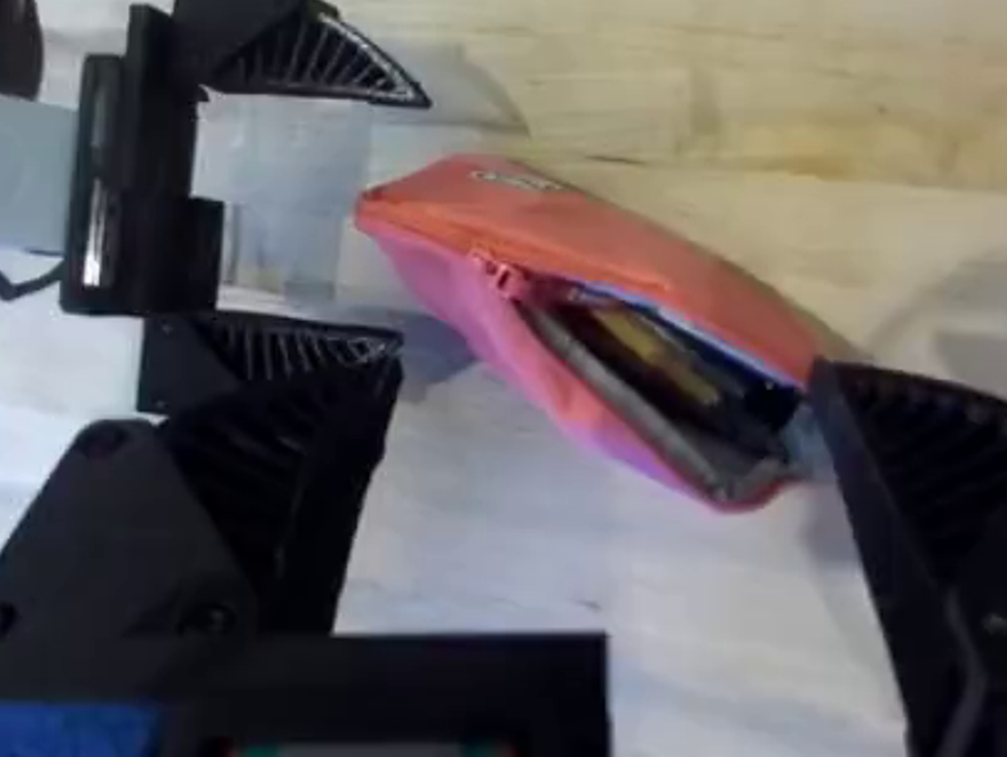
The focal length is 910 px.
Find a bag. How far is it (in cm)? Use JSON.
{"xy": [660, 351], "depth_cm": 37.2}
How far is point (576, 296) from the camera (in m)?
0.365
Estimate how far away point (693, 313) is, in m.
0.332
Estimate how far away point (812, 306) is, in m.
0.404
